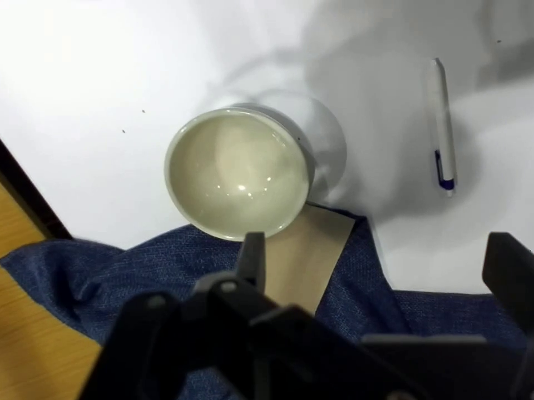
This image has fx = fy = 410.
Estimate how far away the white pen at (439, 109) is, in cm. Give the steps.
Real size ≈ 14.1 cm
Endpoints: (434, 58), (449, 195)
Apparent size = √((449 - 434)² + (195 - 58)²) = 138 px
Depth = focal length × real size / apparent size = 410 × 14.1 / 138 = 41.9 cm
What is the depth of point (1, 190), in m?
0.437
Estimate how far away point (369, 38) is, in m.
0.363
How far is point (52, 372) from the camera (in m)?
0.574
